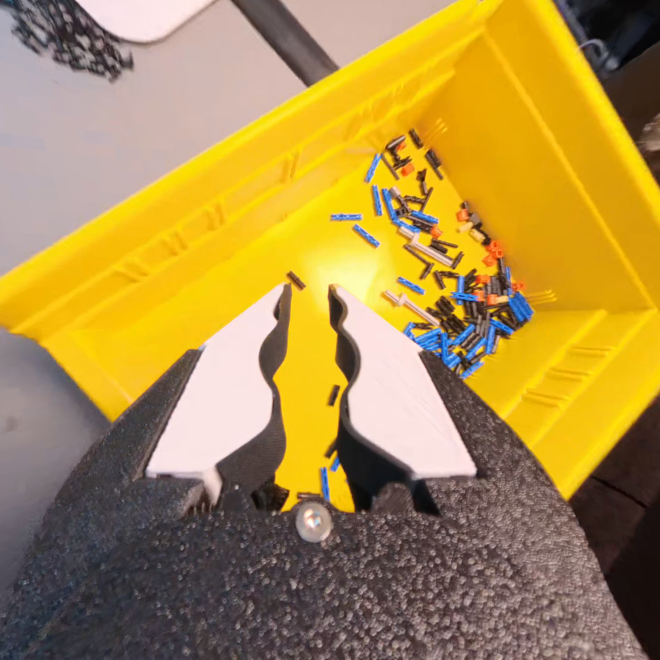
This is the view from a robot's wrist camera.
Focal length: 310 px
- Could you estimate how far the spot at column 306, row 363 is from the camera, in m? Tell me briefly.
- 0.223 m.
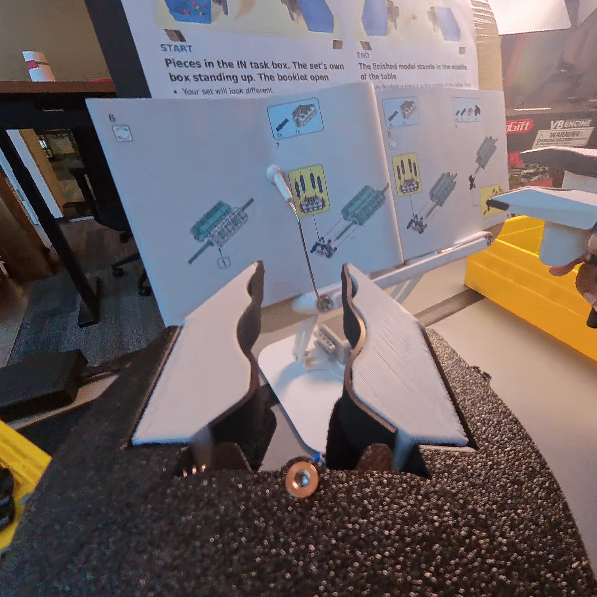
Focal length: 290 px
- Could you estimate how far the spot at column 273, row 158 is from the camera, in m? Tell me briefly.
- 0.180 m.
